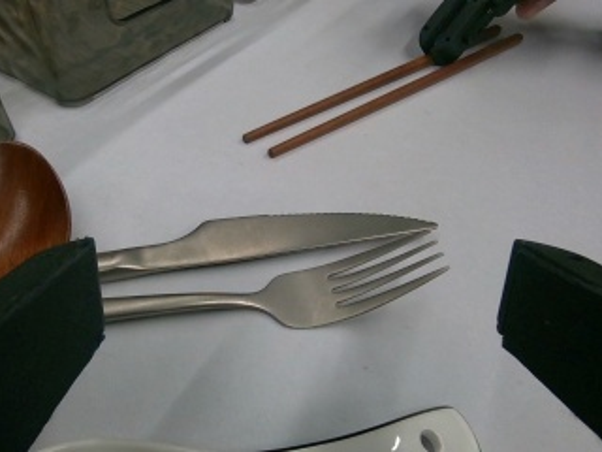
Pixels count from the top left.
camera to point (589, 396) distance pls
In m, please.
Looks like 0.070 m.
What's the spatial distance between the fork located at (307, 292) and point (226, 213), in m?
Around 0.050 m, point to point.
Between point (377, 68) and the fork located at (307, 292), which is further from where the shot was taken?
Point (377, 68) is further.
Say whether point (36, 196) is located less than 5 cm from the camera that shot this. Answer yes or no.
No
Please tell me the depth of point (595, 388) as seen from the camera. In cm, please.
I'd say 6.9 cm.
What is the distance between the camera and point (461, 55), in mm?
Maybe 302 mm.
